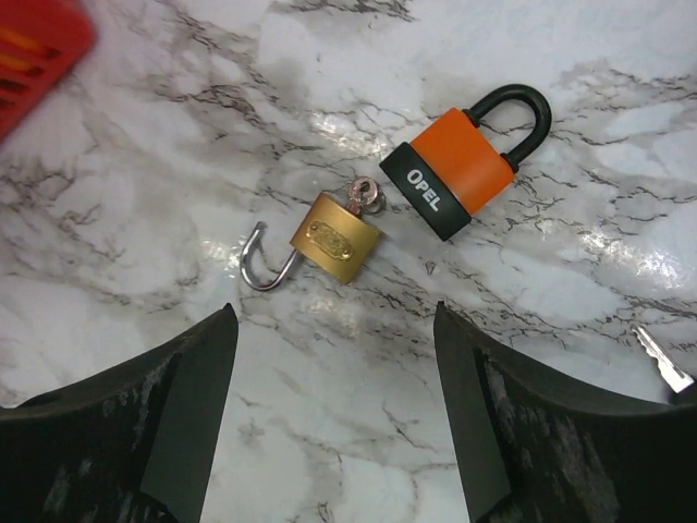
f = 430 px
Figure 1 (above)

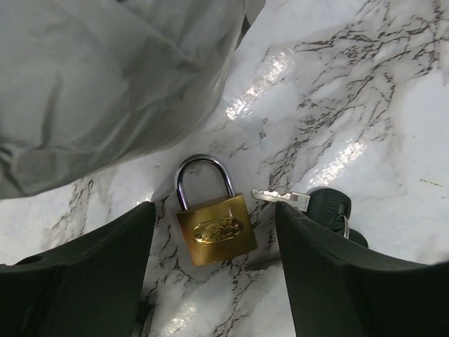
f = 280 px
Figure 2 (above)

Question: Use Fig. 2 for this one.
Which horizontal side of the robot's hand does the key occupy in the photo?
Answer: right

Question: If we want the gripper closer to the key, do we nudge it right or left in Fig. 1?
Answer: right

